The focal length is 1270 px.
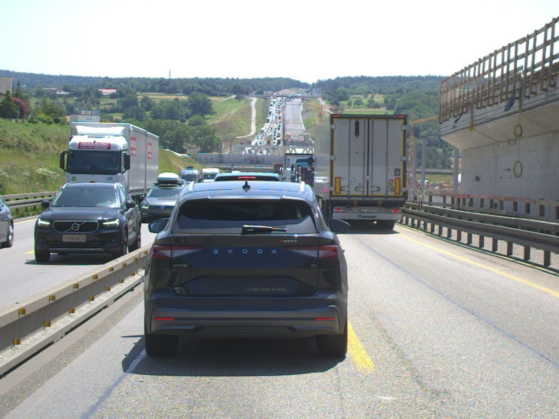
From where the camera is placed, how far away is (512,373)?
35.2 ft

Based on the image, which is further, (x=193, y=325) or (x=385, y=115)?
(x=385, y=115)

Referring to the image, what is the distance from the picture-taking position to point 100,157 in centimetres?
5605

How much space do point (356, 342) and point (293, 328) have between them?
8.73 ft

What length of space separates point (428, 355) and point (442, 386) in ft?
6.52

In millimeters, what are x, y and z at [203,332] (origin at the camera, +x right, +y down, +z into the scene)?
(-617, 993, 10302)

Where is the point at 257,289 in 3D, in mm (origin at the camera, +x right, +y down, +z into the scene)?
(-179, 645, 10375)

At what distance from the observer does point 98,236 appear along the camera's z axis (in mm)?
26545

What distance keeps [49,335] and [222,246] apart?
2.52m

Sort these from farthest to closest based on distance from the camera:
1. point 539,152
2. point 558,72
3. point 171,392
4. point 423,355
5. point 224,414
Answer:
point 539,152, point 558,72, point 423,355, point 171,392, point 224,414

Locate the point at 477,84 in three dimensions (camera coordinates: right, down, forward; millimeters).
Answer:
(8250, -5172, 52830)

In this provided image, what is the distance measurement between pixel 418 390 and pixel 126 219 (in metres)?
17.4

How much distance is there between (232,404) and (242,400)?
0.63ft

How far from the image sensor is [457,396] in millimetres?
9570

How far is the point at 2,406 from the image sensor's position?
8974 millimetres

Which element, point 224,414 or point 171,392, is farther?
point 171,392

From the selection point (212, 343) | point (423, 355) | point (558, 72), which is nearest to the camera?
point (212, 343)

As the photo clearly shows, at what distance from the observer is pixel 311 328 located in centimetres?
1031

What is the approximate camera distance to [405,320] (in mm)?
15053

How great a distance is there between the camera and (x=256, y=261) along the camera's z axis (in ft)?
34.0

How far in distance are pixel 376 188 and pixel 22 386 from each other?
110ft

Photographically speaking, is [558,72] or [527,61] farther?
[527,61]

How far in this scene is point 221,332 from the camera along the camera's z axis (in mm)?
10321
